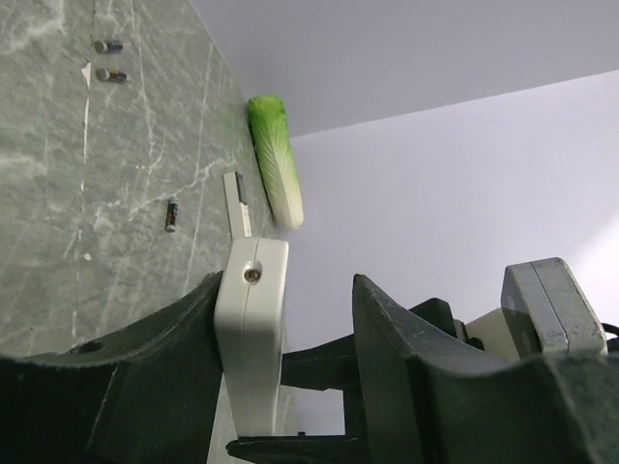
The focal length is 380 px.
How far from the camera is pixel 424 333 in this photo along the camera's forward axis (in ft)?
0.300

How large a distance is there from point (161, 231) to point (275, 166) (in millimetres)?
454

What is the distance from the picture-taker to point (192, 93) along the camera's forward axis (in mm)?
546

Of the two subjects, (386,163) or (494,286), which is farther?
(386,163)

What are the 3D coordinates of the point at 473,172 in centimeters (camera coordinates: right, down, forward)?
(39.1, -14.7, 89.2)

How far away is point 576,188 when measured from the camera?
0.846m

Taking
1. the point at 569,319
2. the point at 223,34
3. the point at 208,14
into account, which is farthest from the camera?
the point at 223,34

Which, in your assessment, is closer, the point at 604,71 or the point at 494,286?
the point at 494,286

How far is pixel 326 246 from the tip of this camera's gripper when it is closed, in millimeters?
759

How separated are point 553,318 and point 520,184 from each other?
830 millimetres

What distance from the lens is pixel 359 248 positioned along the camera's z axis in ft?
2.921

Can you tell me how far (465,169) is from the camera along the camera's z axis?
89.7 cm

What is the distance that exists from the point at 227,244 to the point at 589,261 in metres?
0.762

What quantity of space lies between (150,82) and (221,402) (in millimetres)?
389

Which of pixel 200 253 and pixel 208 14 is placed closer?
pixel 200 253

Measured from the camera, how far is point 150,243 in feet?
1.227

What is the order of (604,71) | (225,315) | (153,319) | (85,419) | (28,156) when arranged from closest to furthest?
(85,419), (153,319), (225,315), (28,156), (604,71)

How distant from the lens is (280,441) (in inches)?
7.22

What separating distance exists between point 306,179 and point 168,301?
0.630m

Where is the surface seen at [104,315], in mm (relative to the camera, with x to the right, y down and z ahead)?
(-160, 64, 295)

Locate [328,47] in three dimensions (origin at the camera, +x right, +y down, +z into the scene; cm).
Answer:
(4.0, -36.8, 74.2)

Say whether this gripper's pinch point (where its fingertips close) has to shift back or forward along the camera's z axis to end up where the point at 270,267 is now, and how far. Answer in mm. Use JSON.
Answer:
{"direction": "back", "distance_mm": 23}

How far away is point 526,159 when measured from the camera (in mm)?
879

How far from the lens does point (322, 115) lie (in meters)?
0.936

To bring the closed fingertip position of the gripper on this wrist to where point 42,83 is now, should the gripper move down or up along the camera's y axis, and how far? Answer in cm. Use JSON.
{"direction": "up", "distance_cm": 12.8}

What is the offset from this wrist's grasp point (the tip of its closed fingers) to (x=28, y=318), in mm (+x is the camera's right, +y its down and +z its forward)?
(-166, 34, 81)

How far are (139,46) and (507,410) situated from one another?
491 mm
